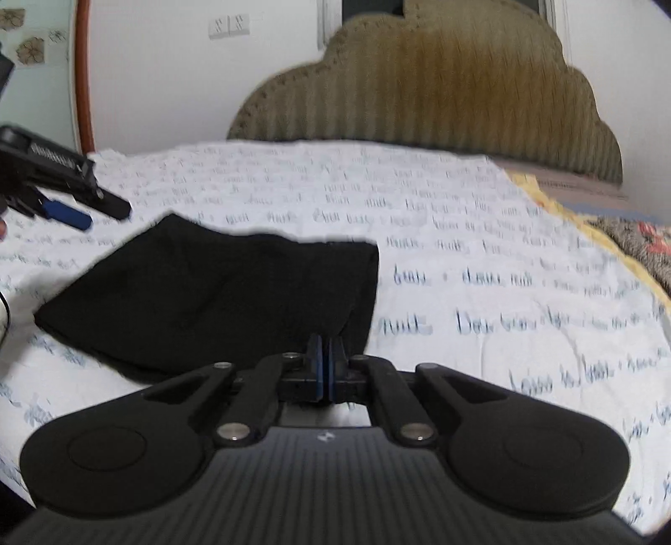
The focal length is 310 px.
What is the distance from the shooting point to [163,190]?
1.786 feet

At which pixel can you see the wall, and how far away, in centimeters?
(168, 84), 103.2 centimeters

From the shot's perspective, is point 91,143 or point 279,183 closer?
point 279,183

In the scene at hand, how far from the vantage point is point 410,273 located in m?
0.307

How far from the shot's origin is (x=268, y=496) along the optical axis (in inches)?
1.57

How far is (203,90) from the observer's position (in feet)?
3.492

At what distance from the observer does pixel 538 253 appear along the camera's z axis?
362mm

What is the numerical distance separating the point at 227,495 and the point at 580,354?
0.960ft

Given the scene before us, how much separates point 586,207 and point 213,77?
145.5 cm

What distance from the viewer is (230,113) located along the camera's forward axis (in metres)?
1.124

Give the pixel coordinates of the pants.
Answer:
(210, 294)

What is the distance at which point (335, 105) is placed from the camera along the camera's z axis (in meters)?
1.089

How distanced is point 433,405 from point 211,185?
0.576 m

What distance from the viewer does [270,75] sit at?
41.38 inches

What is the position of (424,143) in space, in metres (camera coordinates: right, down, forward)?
(0.389, -0.532, 1.181)

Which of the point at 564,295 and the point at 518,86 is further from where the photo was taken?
the point at 518,86

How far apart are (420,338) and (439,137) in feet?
3.885

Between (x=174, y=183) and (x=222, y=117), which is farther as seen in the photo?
(x=222, y=117)

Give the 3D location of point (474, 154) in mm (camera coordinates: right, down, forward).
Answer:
(636, -518, 1203)
